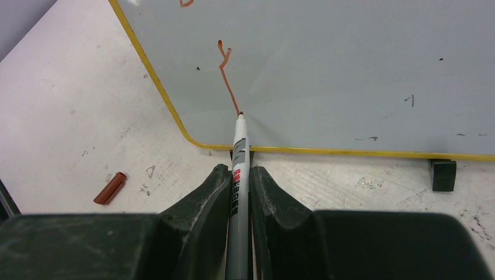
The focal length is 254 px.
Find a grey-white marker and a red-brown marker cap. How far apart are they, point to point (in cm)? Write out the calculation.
Grey-white marker: at (239, 152), depth ≈ 15.0 cm
Red-brown marker cap: at (110, 187), depth ≈ 28.7 cm
Gap across the image ≈ 15.7 cm
Depth gap = 28.7 - 15.0 = 13.7 cm
Straight-line distance = √(gap across the image² + depth gap²) = √(15.7² + 13.7²) = 20.8 cm
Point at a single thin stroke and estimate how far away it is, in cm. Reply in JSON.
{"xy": [229, 89], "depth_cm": 19.6}
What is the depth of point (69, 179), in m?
0.32
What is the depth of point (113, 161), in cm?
31.2
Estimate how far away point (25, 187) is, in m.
0.34
